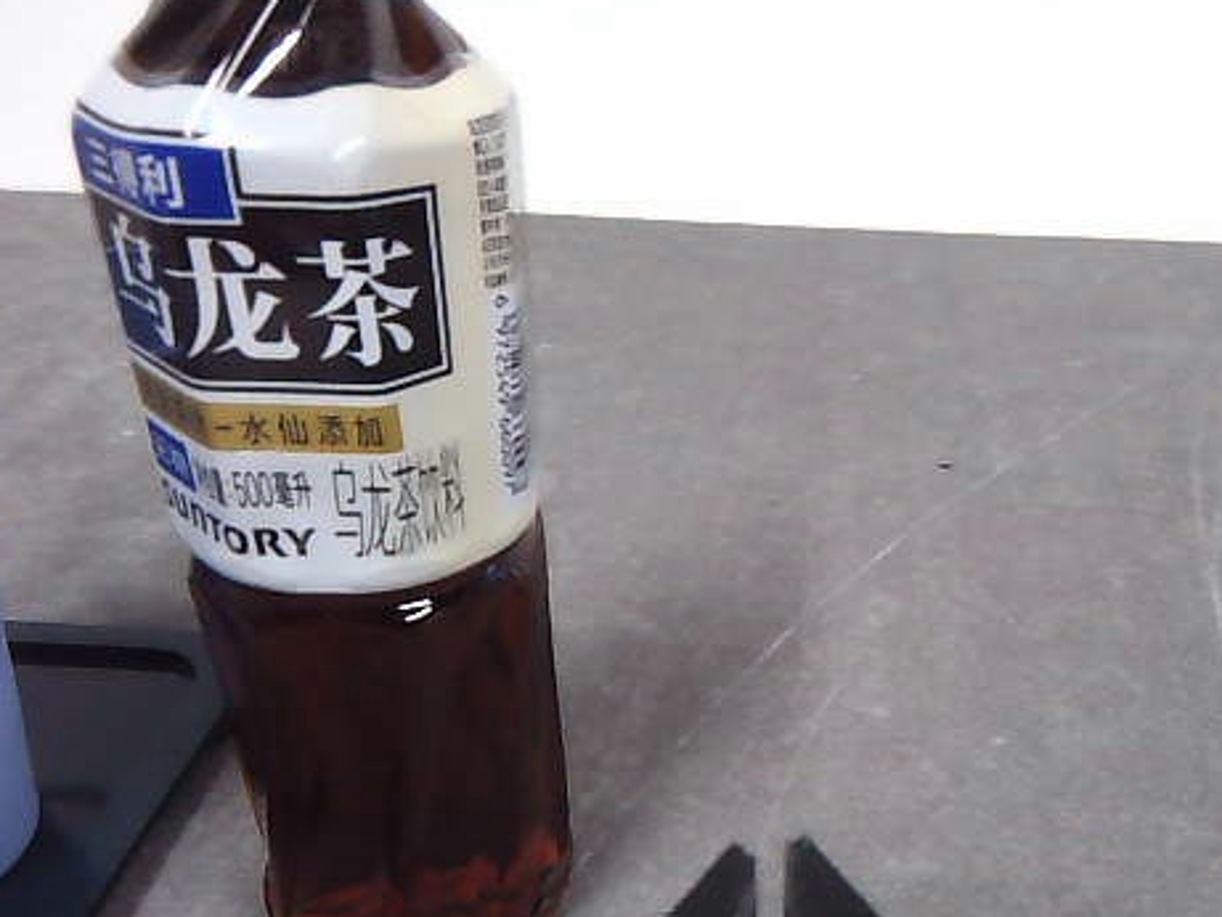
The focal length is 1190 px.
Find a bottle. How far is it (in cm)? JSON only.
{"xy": [298, 144], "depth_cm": 15.6}
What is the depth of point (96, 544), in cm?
37.9
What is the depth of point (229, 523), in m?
0.19
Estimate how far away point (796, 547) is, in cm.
40.0
